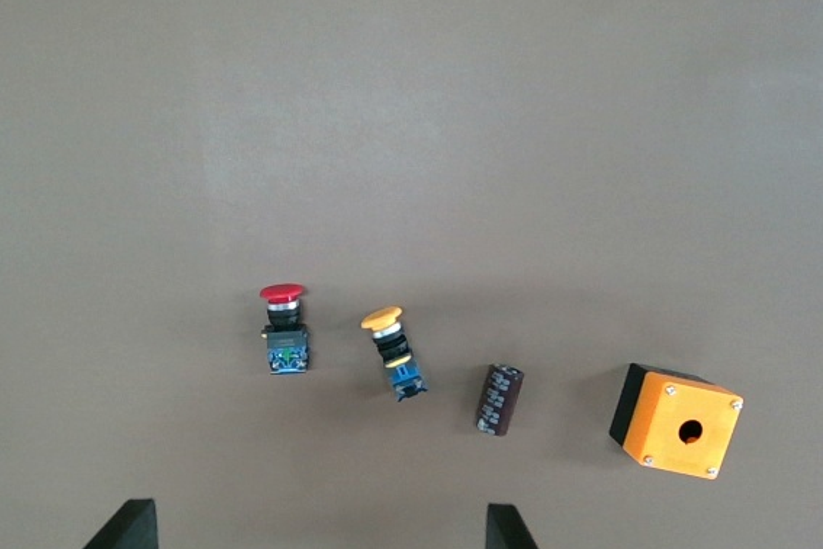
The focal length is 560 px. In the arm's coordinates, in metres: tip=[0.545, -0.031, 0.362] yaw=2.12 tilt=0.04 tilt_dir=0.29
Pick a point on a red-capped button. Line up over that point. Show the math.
Red-capped button: pixel (280, 292)
Where the gripper would land: (352, 317)
Offset right in the image ~ -0.062 m
Offset up in the image ~ 0.026 m
Image right, in the arm's axes = (cos(yaw), sin(yaw)) = (cos(2.12), sin(2.12)) = (-0.522, 0.853)
Image up, in the arm's axes = (-sin(yaw), cos(yaw)) = (-0.853, -0.522)
Move = offset right * image right + offset up * image up = -0.062 * (-0.522, 0.853) + 0.026 * (-0.853, -0.522) = (0.010, -0.066) m
Goal = tip + move = (0.545, -0.031) + (0.010, -0.066) = (0.555, -0.097) m
Length of the move = sqrt(0.010**2 + (-0.066)**2) = 0.067 m
Lined up already (within 0.02 m)? 0.067 >= 0.02, so no
